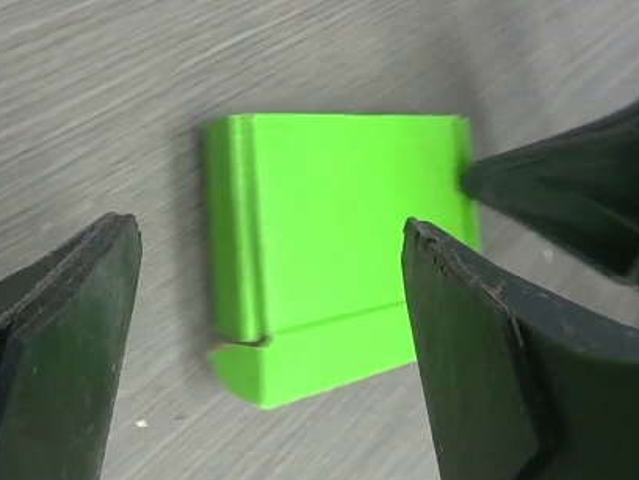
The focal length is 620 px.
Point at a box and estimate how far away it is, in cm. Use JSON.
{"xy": [271, 247], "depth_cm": 22.3}
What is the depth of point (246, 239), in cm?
22.1
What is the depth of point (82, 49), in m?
0.22
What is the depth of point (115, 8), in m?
0.23
